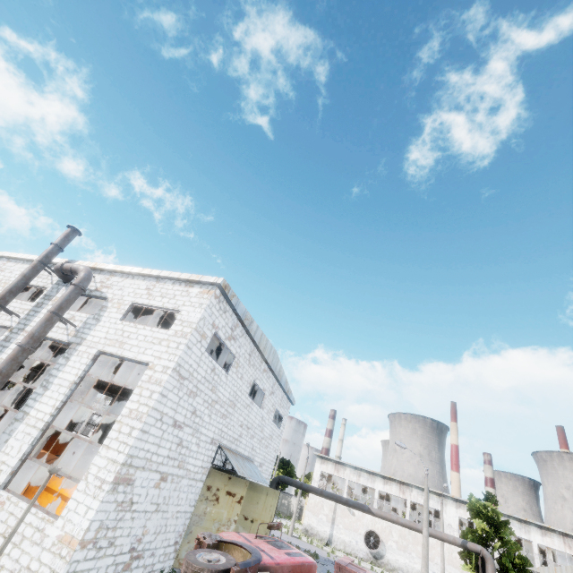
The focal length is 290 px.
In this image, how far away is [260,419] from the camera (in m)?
20.5

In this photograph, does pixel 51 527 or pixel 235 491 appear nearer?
pixel 51 527

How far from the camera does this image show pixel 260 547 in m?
8.07

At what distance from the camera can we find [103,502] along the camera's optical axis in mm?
8812

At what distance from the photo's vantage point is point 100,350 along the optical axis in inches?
486

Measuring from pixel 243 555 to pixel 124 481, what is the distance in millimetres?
4676

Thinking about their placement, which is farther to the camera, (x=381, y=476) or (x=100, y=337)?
(x=381, y=476)

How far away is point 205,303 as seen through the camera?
504 inches

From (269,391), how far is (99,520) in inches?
536

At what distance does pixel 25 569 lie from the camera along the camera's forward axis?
804cm

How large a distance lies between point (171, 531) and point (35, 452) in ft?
20.8

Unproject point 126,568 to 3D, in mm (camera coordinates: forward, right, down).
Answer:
(10023, -5591, 9882)

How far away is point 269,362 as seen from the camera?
20.1 meters

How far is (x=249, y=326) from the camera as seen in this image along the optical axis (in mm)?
16328

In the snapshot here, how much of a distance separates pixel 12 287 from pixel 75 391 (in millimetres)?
7305

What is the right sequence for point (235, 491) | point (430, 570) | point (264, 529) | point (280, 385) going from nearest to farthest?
point (235, 491), point (264, 529), point (280, 385), point (430, 570)

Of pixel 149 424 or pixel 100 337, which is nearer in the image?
pixel 149 424

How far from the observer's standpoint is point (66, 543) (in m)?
8.24

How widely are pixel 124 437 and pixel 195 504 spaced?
6682 millimetres

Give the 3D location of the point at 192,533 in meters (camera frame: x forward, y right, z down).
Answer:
(13.39, -4.41, 11.53)

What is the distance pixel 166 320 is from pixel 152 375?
8534mm

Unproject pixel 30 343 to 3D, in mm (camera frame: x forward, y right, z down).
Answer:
(11906, -10623, 2363)

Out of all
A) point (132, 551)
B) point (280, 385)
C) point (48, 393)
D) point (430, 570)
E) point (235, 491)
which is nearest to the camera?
point (132, 551)
